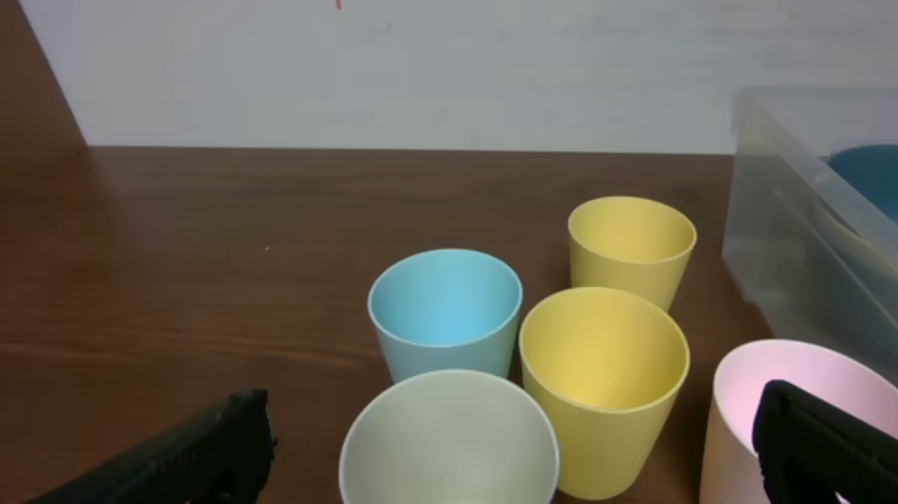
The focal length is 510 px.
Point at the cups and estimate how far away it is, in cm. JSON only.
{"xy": [500, 457], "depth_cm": 22.0}
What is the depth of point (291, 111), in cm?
58.1
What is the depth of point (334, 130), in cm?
59.1
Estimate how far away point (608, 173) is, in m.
0.553
